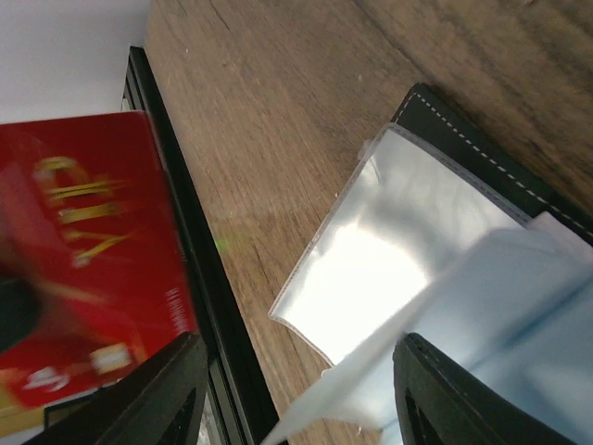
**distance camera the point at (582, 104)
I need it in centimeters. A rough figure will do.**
About 9 cm.

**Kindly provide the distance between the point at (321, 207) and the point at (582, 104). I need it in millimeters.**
My estimate is 101 mm.

